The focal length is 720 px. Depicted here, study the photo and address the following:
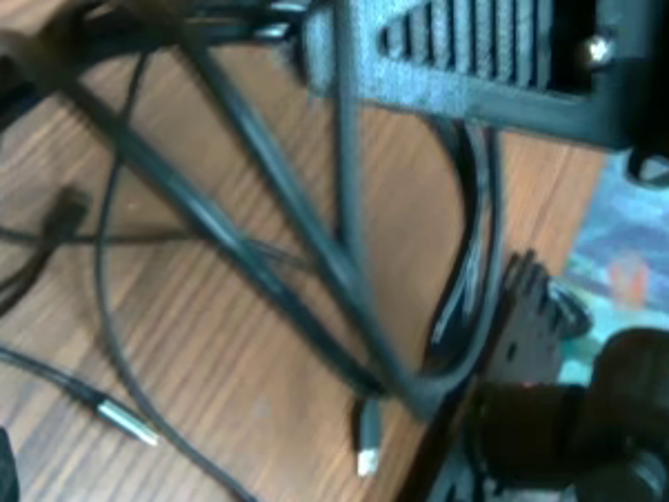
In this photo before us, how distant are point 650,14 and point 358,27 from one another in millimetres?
62

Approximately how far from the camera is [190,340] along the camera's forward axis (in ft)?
1.153

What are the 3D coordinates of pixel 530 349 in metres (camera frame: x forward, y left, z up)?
(0.500, -0.137, -0.069)

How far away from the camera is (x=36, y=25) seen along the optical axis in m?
0.325

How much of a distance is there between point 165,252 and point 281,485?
0.131m

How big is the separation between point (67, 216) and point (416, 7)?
229 millimetres

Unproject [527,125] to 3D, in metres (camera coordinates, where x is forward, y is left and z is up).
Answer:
(0.151, -0.041, 0.027)

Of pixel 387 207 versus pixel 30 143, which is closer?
pixel 30 143

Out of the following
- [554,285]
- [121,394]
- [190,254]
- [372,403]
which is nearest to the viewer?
[121,394]

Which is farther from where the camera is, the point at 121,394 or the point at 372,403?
the point at 372,403

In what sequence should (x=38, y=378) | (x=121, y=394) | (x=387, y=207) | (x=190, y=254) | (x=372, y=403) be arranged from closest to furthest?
1. (x=38, y=378)
2. (x=121, y=394)
3. (x=190, y=254)
4. (x=372, y=403)
5. (x=387, y=207)

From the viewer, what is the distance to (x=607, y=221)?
1.013 metres

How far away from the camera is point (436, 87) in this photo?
0.144m

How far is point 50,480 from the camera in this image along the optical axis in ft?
0.983

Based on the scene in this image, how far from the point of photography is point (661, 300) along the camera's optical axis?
3.462 feet

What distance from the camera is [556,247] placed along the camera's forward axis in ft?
1.962

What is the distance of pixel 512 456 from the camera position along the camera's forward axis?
1.308ft

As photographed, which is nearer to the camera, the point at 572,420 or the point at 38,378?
the point at 38,378

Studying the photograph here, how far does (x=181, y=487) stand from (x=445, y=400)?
178mm

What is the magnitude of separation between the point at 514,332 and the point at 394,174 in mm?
135

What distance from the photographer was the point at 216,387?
358mm

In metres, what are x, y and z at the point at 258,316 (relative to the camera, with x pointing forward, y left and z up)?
(0.380, 0.038, -0.034)

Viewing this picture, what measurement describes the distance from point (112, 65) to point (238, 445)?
7.58 inches
